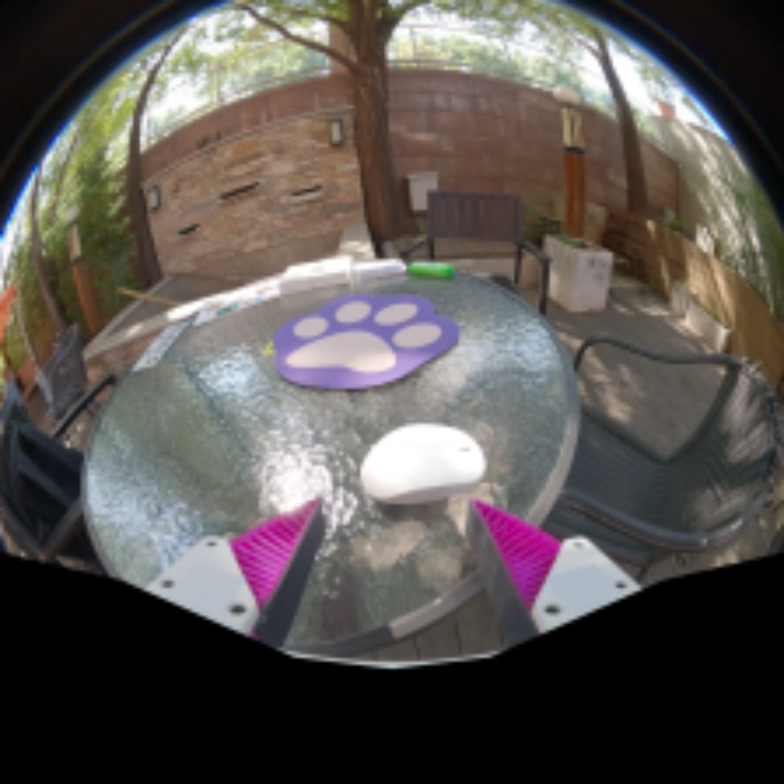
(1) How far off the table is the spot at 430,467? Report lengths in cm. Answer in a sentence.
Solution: Measured up from the table, the spot at 430,467 is at 2.2cm.
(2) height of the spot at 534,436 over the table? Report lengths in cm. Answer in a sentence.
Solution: Relative to the table, the height of the spot at 534,436 is 0.0cm.
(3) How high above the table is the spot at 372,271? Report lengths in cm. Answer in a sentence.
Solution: The spot at 372,271 is 1.5cm above the table.
